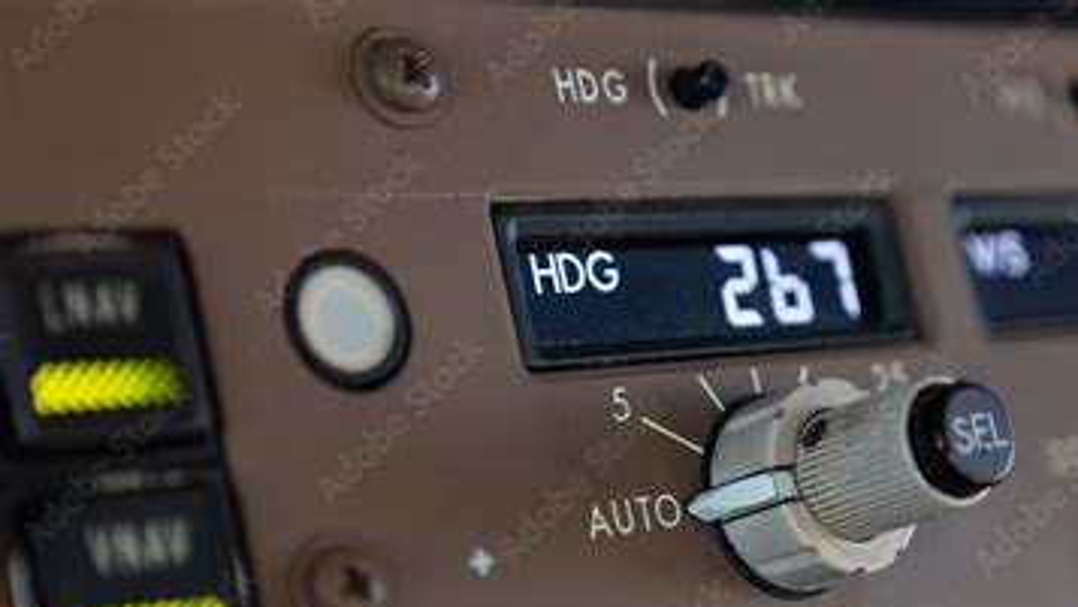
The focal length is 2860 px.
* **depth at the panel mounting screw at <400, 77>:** 28.6 centimetres.
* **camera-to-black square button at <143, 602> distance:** 26.1 centimetres.
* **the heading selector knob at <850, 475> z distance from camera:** 28.2 centimetres.
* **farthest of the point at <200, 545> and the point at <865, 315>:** The point at <865, 315>.
